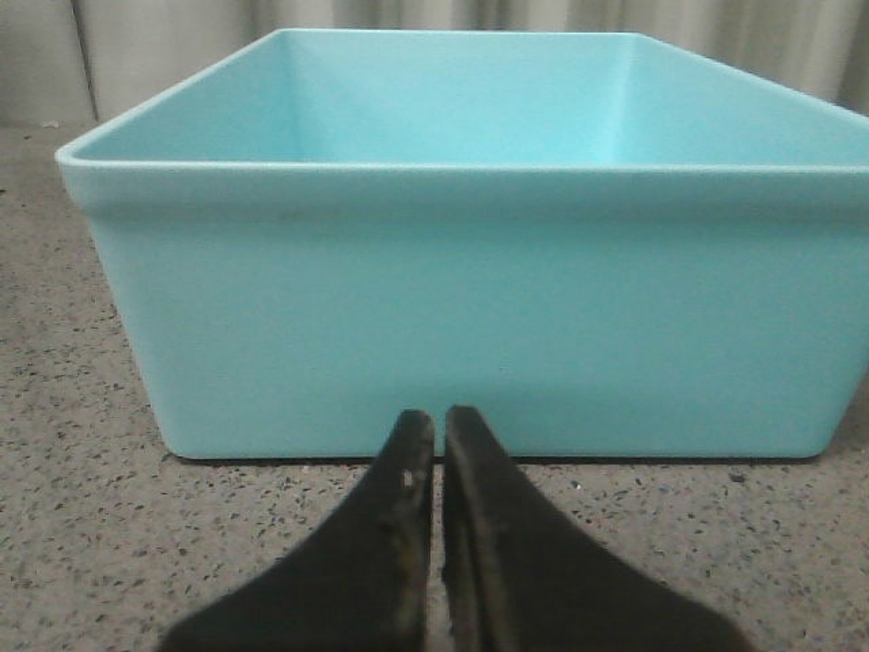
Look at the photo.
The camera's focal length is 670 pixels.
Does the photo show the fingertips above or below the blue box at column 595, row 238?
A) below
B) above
A
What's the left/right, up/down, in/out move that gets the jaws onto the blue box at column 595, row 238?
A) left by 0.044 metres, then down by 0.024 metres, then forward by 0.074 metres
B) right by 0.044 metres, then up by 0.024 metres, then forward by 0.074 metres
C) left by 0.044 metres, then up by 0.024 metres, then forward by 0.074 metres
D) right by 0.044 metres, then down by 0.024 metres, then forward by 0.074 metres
B
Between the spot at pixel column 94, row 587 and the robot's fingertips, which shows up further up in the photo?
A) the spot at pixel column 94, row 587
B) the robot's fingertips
B
